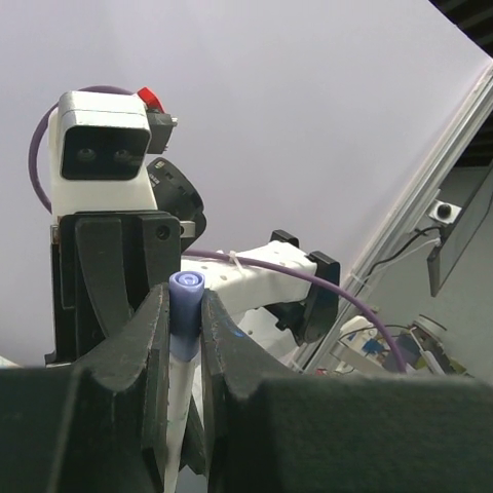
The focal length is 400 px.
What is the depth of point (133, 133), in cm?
18.8
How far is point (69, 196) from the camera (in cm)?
20.9
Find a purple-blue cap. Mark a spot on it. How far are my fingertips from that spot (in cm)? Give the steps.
Where the fingertips would meet: at (185, 299), depth: about 14.9 cm
Purple-blue cap: at (187, 285), depth: about 13.6 cm
Forward = object depth - fingertip depth = 13.6 - 14.9 = -1.3 cm
Right of the fingertips: about 0.1 cm
Down from the fingertips: about -0.6 cm
Distance = sqrt(forward^2 + right^2 + down^2) = sqrt((-1.3)^2 + 0.1^2 + (-0.6)^2) = 1.4 cm
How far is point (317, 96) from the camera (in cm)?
72.3
